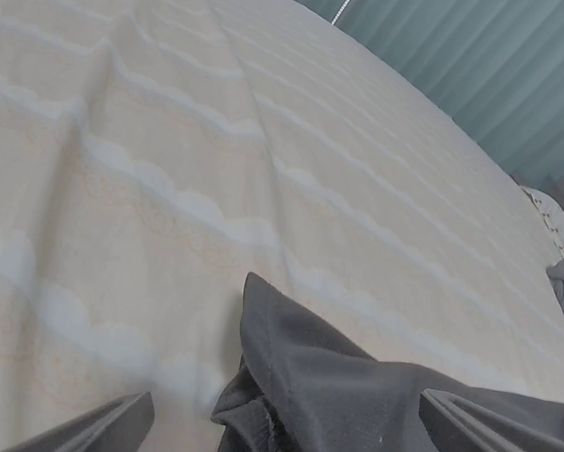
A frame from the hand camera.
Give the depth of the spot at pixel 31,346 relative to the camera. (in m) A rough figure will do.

0.07 meters

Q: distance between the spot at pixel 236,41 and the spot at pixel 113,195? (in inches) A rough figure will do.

12 inches

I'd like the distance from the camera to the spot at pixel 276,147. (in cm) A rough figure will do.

21 centimeters

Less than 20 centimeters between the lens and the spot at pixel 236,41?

no

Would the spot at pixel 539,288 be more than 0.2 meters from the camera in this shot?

yes

